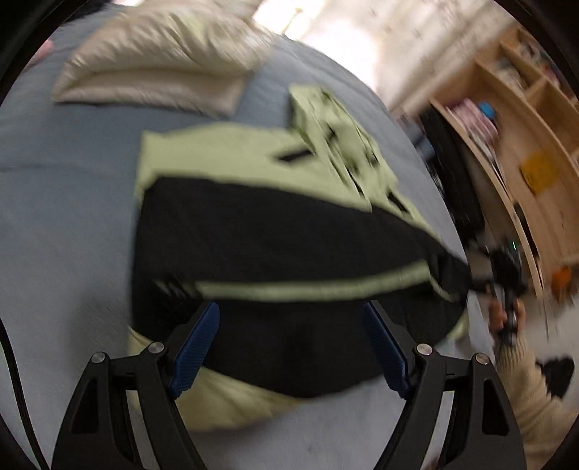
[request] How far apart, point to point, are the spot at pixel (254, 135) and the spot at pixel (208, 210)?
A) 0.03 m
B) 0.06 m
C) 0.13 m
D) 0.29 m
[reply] C
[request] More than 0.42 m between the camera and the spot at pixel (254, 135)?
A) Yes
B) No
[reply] B
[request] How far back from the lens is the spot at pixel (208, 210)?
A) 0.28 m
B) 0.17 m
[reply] B
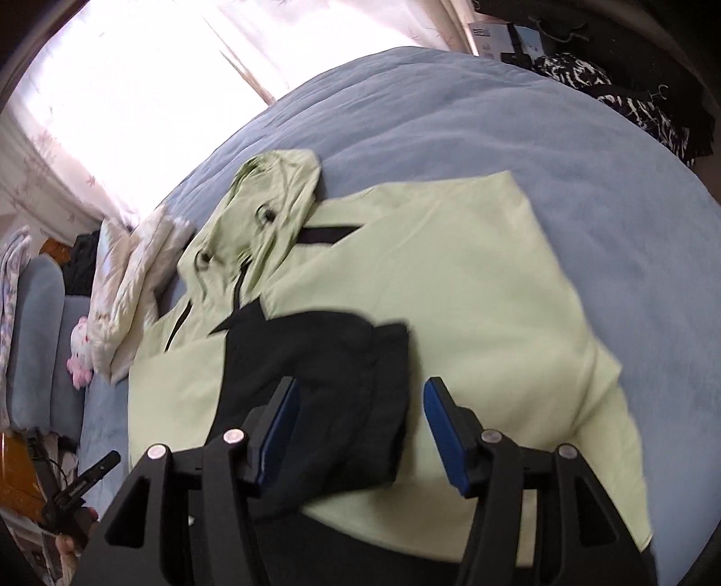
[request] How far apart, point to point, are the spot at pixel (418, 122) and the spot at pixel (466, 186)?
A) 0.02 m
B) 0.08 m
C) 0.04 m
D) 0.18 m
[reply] D
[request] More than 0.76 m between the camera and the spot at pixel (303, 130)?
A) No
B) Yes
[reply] A
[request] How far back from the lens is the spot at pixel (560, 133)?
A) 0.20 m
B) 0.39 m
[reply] A
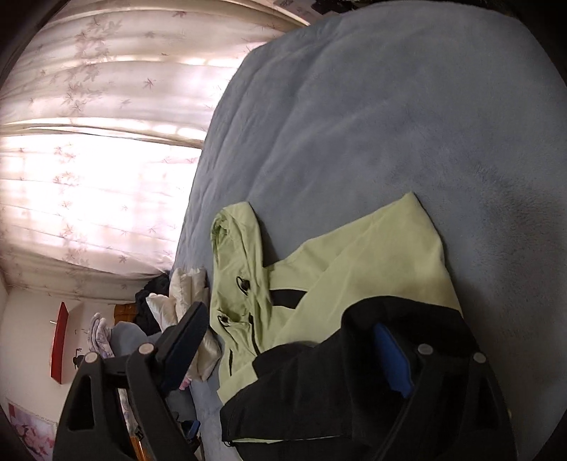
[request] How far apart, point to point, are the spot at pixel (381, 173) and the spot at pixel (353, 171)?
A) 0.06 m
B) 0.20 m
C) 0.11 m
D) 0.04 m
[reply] D
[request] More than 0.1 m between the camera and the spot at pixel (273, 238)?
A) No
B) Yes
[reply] B
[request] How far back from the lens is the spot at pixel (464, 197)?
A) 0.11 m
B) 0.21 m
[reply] A
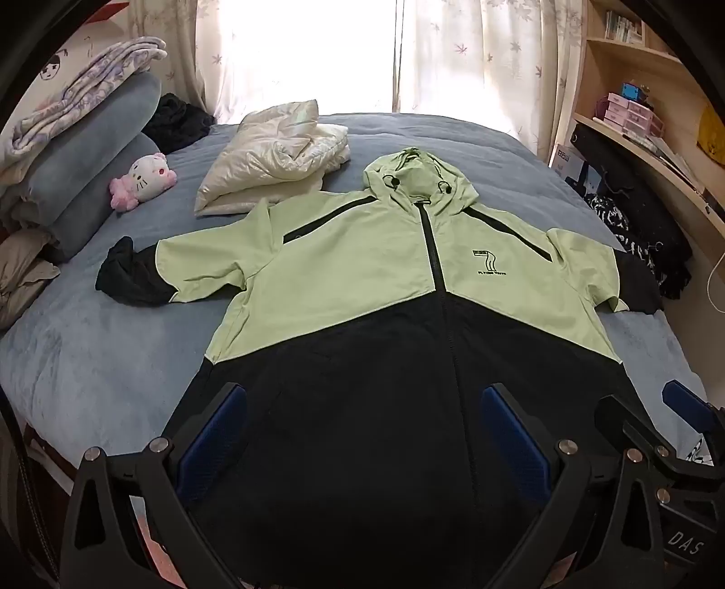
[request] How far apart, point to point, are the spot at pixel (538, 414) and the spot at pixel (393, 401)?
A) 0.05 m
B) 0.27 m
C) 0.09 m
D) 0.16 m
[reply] D
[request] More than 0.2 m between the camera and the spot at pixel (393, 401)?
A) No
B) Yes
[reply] B
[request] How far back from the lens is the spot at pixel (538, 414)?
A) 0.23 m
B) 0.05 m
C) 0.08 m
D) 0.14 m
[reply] A
